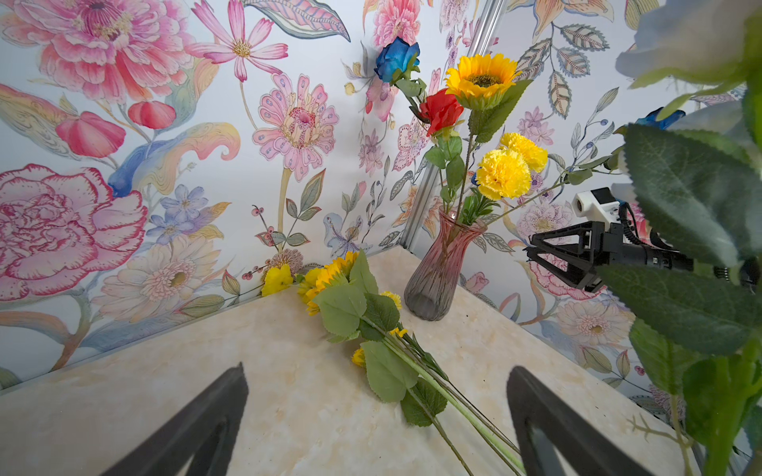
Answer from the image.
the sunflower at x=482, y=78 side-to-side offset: 0.13 meters to the right.
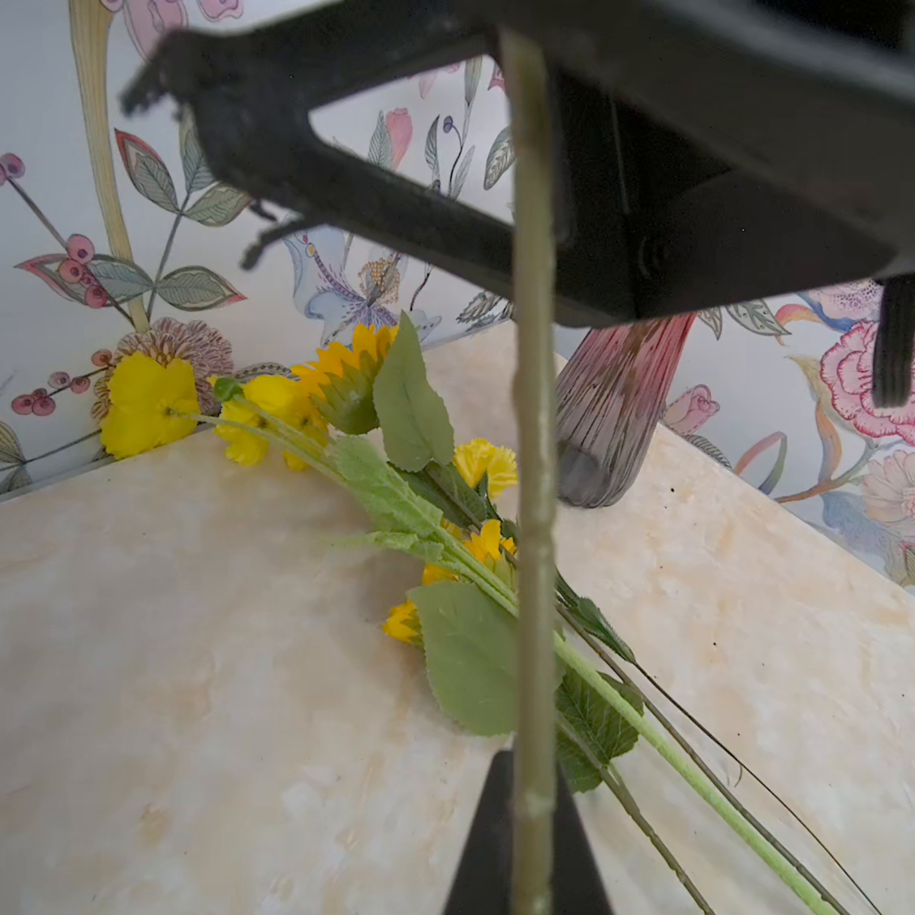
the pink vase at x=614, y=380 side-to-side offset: 0.06 meters to the right.
